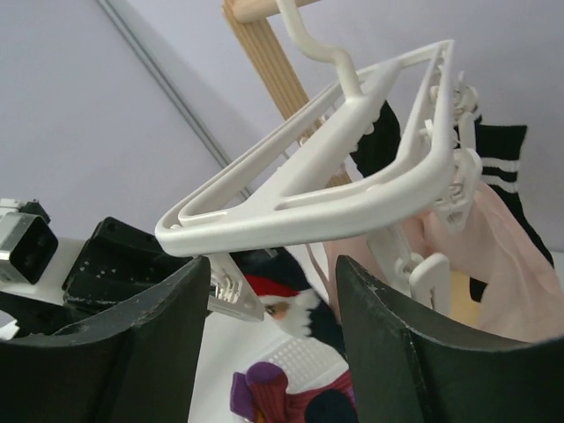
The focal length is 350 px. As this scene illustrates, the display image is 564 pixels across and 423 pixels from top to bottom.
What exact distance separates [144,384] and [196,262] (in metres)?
0.058

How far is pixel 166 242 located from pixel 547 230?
2.078 feet

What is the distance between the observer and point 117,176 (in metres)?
0.907

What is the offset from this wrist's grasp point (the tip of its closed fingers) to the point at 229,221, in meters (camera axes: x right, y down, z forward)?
(-0.021, -0.017, 0.015)

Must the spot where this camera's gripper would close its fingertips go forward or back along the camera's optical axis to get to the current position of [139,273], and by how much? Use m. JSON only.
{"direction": "forward", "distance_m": 0.130}

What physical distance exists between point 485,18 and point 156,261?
0.460 meters

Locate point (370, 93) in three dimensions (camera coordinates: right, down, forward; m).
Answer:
(0.069, -0.093, 0.266)

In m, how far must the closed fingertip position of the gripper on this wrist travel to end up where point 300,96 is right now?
0.406

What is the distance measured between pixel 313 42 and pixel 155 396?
0.235 m

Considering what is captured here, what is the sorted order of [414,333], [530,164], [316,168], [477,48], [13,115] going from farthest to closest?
[13,115]
[530,164]
[477,48]
[316,168]
[414,333]

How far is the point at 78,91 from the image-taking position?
832 millimetres

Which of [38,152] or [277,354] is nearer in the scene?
[277,354]

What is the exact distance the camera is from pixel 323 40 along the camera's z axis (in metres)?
0.562

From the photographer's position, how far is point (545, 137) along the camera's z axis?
466 millimetres

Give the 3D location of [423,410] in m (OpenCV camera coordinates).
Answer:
(0.027, 0.037, 0.065)

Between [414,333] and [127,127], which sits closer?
[414,333]

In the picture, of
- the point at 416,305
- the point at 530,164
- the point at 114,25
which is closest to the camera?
the point at 416,305

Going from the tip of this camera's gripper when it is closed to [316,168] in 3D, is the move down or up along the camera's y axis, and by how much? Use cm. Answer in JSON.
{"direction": "up", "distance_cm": 4.6}

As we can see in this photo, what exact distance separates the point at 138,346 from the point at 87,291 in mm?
211

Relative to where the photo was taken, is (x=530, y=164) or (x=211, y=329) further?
(x=211, y=329)

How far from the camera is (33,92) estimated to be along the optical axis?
30.65 inches

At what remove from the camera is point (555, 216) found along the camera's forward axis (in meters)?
0.541

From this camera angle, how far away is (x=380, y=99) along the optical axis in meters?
0.274

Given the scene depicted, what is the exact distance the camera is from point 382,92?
0.916 ft

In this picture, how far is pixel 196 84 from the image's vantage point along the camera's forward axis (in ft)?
2.884

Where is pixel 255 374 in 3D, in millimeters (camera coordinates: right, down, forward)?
(-46, 275, 591)

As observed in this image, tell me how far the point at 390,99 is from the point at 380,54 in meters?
0.076
